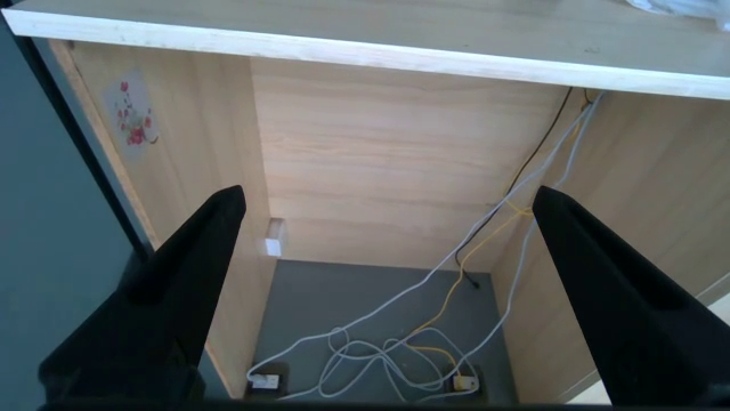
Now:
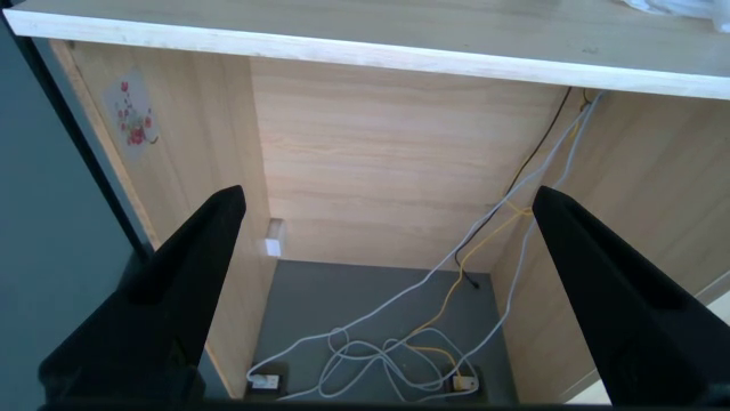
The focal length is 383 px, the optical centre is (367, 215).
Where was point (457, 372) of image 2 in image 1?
[458, 372]
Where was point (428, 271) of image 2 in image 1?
[428, 270]
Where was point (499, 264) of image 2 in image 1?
[499, 264]
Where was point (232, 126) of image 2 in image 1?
[232, 125]
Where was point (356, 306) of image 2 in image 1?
[356, 306]
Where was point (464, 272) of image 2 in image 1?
[465, 272]
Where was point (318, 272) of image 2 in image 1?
[319, 271]
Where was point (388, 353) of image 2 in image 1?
[388, 353]
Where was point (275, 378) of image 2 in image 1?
[275, 378]
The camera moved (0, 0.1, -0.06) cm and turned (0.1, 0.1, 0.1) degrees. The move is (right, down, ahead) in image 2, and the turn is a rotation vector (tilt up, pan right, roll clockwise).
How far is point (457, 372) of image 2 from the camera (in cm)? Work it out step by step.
Same point in image 1: (458, 372)
Lens distortion: small
Without the rotation = (458, 372) rotated by (-0.1, -0.1, -0.1) degrees = (458, 373)
Disparity in x = 458 - 457 = 1 px, too small to triangulate
Depth ≈ 113.7 cm
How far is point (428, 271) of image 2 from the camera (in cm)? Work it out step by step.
Same point in image 1: (428, 270)
Lens distortion: small
Without the rotation = (428, 270) rotated by (-0.1, -0.1, -0.1) degrees = (427, 271)
Disparity in x = 427 - 428 = -1 px, too small to triangulate
Depth ≈ 134.2 cm
